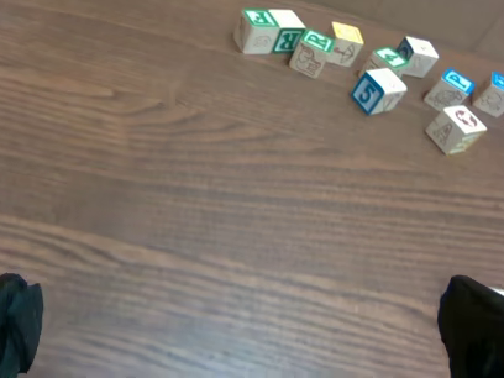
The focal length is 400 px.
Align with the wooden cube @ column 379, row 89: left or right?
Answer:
The answer is right.
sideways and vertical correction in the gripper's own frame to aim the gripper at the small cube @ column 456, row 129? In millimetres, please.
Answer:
Aligning the claw with the small cube @ column 456, row 129 in the end effector's frame takes 202 millimeters right and 59 millimeters down.
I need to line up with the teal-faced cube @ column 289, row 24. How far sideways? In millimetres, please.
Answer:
It comes to 61 millimeters right.
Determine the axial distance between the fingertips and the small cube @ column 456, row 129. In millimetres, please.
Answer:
About 255 millimeters.
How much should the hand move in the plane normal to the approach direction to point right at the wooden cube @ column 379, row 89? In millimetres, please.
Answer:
It's 136 millimeters right and 30 millimeters down in the gripper's frame.
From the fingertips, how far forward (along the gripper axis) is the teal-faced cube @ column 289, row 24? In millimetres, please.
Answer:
334 millimeters in the pointing direction.
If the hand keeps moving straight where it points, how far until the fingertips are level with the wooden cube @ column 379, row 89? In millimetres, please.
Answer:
About 275 millimeters.
